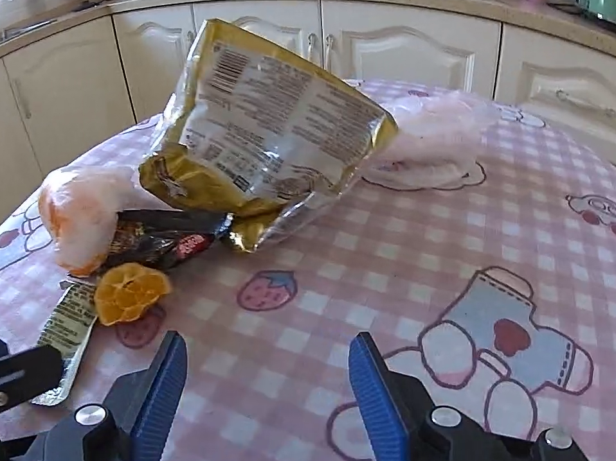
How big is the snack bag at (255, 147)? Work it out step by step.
True size ≈ 9.9 cm
Edges: (215, 211), (311, 61)
Apparent size = √((311 - 215)² + (211 - 61)²) = 178 px
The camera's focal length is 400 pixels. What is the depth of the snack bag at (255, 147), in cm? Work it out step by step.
Distance = focal length × true size / apparent size = 400 × 9.9 / 178 = 22.2 cm
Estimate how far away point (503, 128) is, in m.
0.317
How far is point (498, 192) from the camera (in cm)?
24.5
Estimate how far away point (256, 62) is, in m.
0.205
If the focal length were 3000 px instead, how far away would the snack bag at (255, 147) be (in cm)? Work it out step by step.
Distance = focal length × true size / apparent size = 3000 × 9.9 / 178 = 166.9 cm
